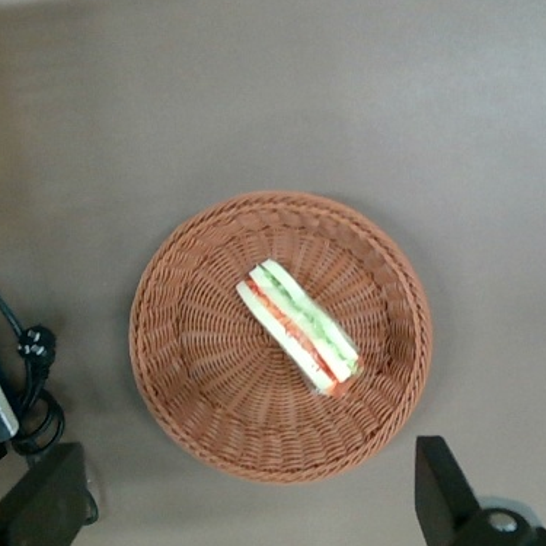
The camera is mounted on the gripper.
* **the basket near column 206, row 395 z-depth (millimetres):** 596
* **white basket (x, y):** not in view
